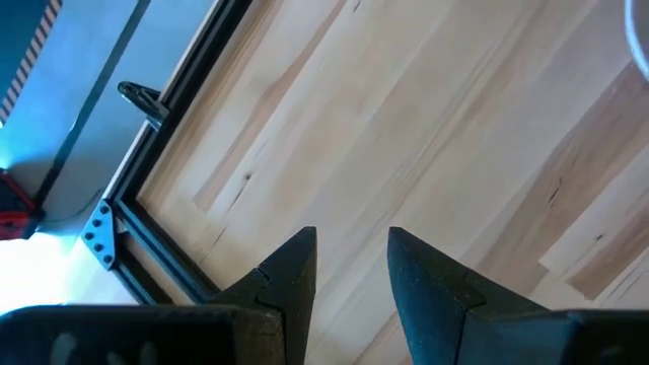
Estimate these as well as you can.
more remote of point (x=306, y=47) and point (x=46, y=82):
point (x=46, y=82)
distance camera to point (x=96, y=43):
1679 millimeters
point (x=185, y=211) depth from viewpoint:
371 millimeters
